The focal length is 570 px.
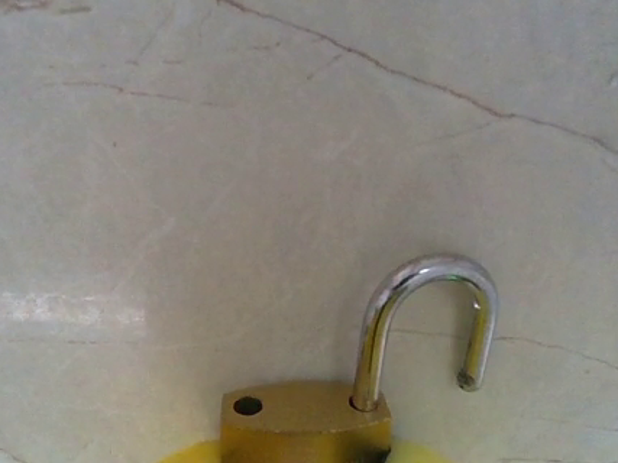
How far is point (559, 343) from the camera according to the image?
87 millimetres

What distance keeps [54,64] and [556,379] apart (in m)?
0.086

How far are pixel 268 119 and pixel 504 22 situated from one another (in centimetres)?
3.2

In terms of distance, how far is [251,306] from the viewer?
8.5cm

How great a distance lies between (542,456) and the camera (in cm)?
9.4

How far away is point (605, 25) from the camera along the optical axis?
2.84 inches

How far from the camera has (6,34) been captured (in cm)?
7.2

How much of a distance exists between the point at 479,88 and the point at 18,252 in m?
0.068

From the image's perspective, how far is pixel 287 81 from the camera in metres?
0.074

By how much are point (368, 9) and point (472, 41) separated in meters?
0.014

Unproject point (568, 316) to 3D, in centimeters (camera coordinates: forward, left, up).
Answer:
(8.5, -3.9, -1.3)

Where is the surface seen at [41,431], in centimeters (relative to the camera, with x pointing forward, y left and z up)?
(9.2, 4.5, -3.4)

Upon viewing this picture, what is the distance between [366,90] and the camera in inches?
2.94

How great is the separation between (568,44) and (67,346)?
8.3 centimetres

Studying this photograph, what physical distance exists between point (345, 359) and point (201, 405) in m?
0.025

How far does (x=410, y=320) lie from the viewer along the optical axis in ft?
0.280

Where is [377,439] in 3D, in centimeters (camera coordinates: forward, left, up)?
(8.1, -1.0, -3.0)

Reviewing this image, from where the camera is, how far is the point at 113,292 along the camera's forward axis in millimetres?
84
